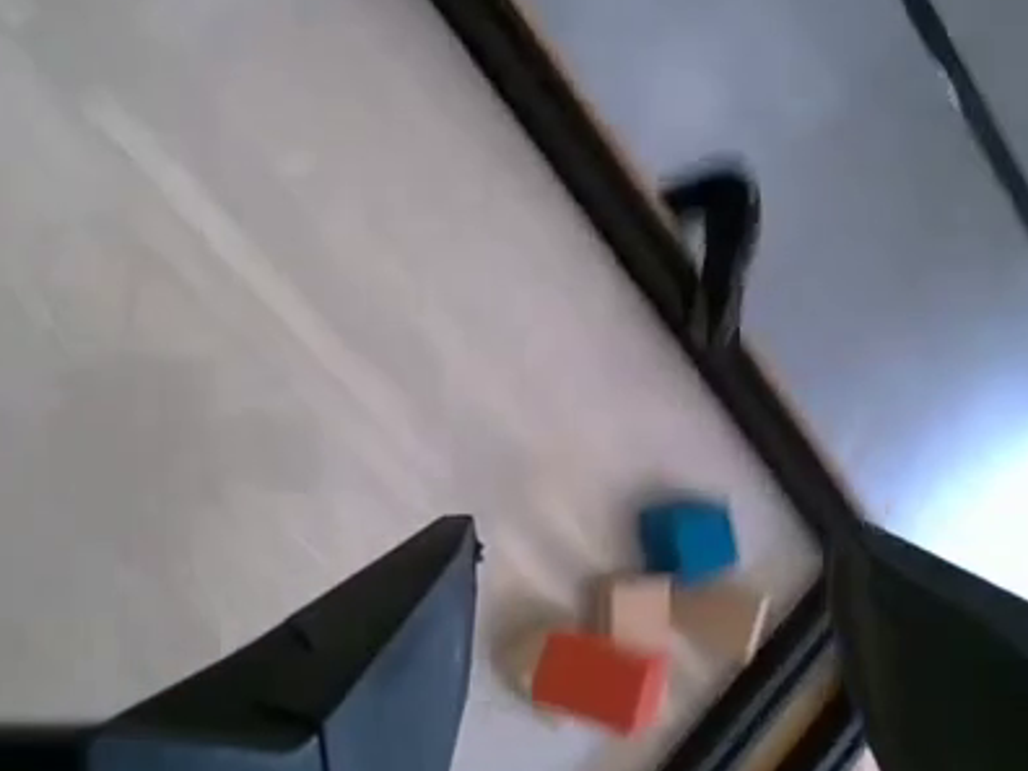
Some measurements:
### Could you tell me how long the orange cube located at 600,681 is in the real world? [m] Format: JSON
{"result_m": 0.054}

### Give me the width of the orange cube located at 600,681, please. [m] Format: JSON
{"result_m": 0.034}

### How far should the jaws open to grab the blue block? [m] Format: JSON
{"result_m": 0.040}

### Give me the range from the camera to the orange cube located at 600,681. [m] Format: JSON
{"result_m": 0.341}

